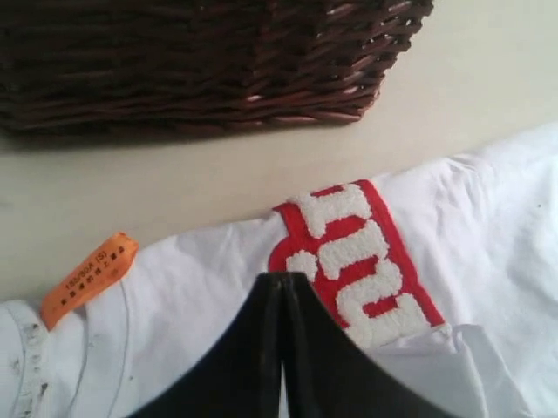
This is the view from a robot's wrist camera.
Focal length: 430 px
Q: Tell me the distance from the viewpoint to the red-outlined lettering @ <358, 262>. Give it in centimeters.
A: 25.6 centimeters
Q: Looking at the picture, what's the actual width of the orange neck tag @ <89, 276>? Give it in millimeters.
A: 17 millimeters
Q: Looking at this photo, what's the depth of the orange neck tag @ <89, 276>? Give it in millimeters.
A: 209 millimeters
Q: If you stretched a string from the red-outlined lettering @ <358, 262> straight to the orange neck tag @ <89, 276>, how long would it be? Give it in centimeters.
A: 14.7 centimeters
